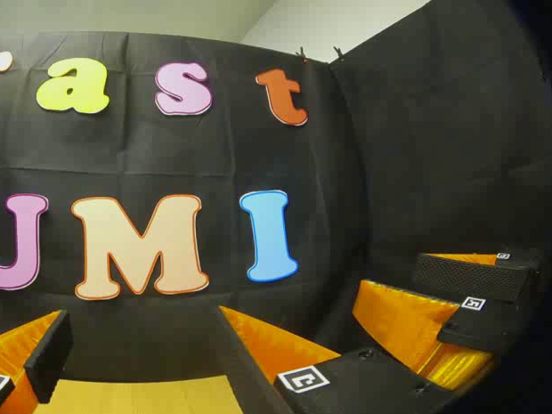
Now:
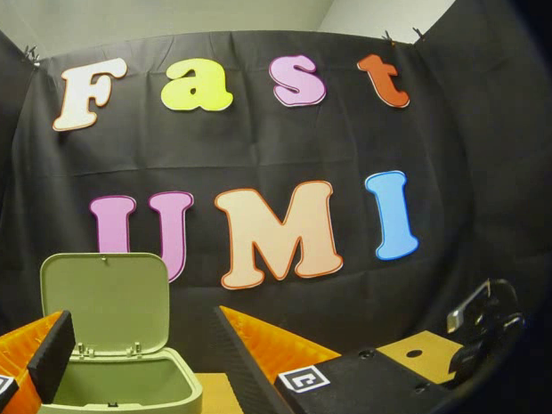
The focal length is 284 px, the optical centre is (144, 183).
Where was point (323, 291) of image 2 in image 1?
[187, 309]
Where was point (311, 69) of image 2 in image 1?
[201, 78]
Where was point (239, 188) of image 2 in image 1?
[99, 196]
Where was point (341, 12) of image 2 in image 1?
[265, 28]
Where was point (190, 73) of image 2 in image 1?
[71, 72]
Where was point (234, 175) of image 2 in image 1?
[96, 182]
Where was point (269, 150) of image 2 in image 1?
[138, 158]
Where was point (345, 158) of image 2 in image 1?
[221, 174]
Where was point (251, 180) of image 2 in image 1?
[113, 188]
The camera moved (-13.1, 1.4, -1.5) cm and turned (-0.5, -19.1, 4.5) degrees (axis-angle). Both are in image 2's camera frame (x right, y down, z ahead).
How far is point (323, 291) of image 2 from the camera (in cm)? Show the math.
Match in image 1: (187, 309)
Lens distortion: too large to triangulate
Depth by eye ~ 60.9 cm
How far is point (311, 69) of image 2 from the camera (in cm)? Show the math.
Match in image 1: (201, 78)
Lens distortion: too large to triangulate
Depth by eye ~ 77.7 cm
